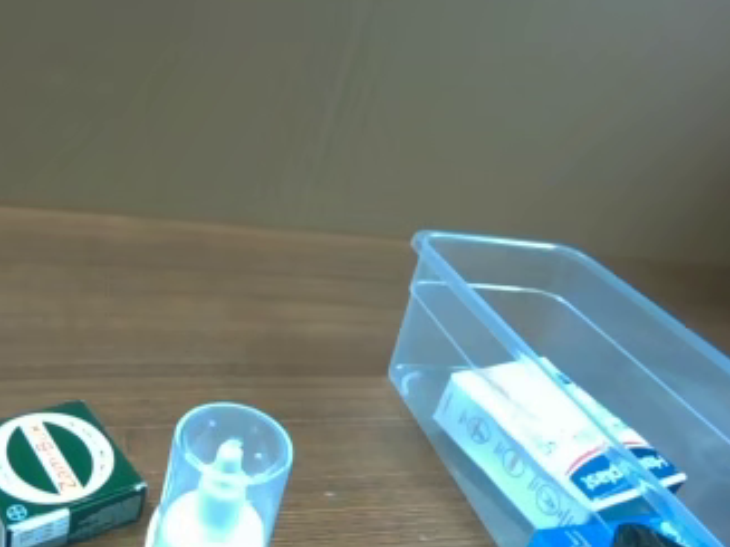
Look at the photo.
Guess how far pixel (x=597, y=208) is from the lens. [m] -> 0.797m
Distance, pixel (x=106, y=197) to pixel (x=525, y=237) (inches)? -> 16.8in
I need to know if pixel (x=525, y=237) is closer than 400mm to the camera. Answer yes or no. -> no
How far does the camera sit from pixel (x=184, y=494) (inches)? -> 6.8in
